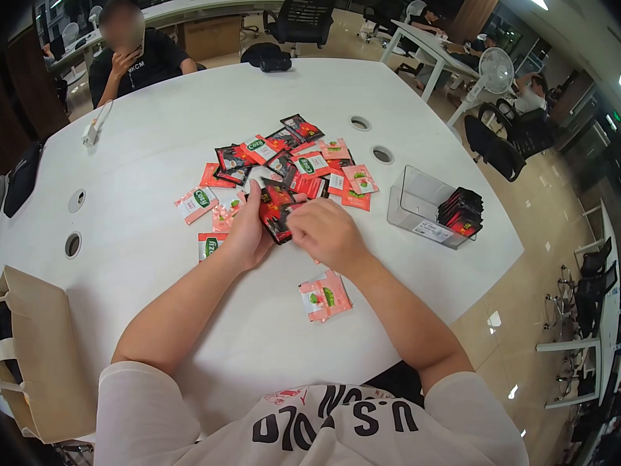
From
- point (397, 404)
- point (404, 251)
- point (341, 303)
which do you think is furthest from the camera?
point (404, 251)

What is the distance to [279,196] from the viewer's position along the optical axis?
38.4 centimetres

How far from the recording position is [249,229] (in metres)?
0.334

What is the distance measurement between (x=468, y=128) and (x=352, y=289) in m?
1.634

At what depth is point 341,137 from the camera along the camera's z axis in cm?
56.4

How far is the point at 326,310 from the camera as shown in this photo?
380 millimetres

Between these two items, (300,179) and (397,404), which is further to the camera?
(300,179)

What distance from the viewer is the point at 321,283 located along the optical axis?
1.308 ft

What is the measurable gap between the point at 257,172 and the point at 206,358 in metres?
0.368

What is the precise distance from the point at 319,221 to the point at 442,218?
346 mm

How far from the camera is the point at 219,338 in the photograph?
1.096 feet

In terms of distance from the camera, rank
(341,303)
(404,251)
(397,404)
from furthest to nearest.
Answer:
1. (404,251)
2. (341,303)
3. (397,404)

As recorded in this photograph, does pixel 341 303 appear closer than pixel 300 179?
Yes

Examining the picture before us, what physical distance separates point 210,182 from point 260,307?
0.869 ft

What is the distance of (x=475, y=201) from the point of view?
1.414ft

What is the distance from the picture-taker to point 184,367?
0.295 metres

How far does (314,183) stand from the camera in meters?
0.481

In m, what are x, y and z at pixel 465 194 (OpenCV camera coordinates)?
(0.335, -0.083, 0.431)

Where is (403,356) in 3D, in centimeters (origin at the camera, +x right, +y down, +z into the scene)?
(16.0, 21.5, 35.0)

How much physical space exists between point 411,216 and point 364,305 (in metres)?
0.218

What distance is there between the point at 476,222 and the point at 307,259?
0.367m

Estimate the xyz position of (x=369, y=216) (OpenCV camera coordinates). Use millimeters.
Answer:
(123, -34, 485)

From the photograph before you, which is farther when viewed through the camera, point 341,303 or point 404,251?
point 404,251
